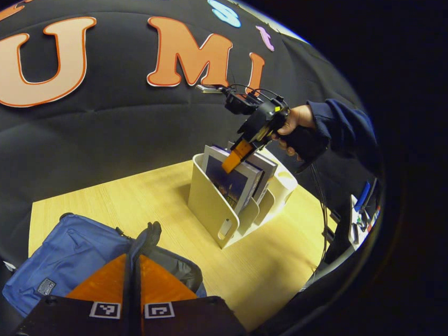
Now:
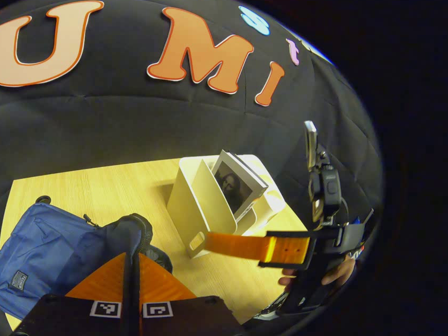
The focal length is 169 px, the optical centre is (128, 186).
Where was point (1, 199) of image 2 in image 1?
[23, 222]
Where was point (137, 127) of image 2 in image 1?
[146, 136]
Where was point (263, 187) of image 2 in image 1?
[273, 166]
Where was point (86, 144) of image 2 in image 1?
[101, 158]
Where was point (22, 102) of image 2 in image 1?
[34, 122]
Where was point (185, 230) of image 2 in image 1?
[210, 222]
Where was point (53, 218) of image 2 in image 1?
[85, 229]
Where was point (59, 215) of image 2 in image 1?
[91, 226]
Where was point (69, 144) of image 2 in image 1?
[85, 159]
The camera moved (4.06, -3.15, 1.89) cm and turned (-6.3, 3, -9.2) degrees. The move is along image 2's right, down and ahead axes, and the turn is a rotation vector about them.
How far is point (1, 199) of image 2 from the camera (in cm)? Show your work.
In image 1: (23, 222)
Lens distortion: too large to triangulate
Depth ≈ 54.2 cm
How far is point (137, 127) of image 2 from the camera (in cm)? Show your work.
In image 1: (146, 136)
Lens distortion: too large to triangulate
Depth ≈ 51.4 cm
